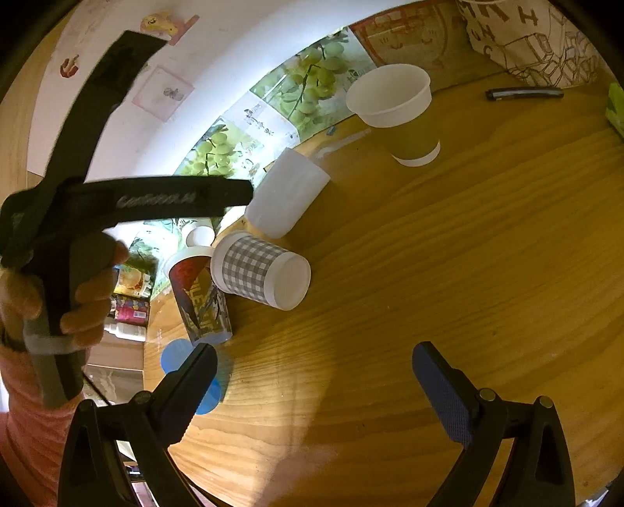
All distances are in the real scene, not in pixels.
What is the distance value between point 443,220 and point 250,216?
0.188m

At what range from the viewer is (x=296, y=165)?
21.9 centimetres

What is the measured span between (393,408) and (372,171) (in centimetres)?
22.2

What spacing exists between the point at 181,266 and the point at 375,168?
25.4cm

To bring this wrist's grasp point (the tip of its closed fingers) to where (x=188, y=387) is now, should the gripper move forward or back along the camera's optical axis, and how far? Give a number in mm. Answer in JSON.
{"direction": "back", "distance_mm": 50}

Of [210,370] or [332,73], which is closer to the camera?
[210,370]

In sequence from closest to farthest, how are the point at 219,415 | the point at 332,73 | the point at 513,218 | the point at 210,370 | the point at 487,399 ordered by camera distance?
1. the point at 487,399
2. the point at 210,370
3. the point at 513,218
4. the point at 332,73
5. the point at 219,415

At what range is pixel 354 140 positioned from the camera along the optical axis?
0.825 ft

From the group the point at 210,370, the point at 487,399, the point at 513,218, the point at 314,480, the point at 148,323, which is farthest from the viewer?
the point at 148,323

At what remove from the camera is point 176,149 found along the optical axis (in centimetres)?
29.6

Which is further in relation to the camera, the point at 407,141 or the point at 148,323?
the point at 148,323

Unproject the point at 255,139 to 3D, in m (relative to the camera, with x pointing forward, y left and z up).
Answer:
(0.323, 0.094, 0.212)

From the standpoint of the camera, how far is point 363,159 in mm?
237

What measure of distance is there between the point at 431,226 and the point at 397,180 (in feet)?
0.195

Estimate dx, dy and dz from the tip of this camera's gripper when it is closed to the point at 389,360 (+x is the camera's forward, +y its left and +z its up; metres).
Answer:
(0.047, -0.057, -0.030)

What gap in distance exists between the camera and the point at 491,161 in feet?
0.506

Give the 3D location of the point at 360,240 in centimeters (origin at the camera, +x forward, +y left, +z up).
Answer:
(21.7, -4.1, 3.2)

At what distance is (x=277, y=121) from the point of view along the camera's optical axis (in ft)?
0.984

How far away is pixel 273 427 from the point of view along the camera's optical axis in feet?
0.731

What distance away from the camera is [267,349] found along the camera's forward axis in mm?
253

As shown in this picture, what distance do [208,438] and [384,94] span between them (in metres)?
0.478

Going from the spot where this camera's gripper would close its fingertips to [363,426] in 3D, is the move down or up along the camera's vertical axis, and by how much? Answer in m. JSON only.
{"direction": "down", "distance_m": 0.090}

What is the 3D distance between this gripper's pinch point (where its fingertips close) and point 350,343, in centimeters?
7.9

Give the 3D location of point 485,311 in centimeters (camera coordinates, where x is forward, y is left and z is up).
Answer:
(14.1, -12.2, -2.6)

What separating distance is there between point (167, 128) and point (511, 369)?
1.562 ft

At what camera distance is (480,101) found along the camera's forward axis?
0.535 ft

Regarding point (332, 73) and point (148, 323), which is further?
point (148, 323)
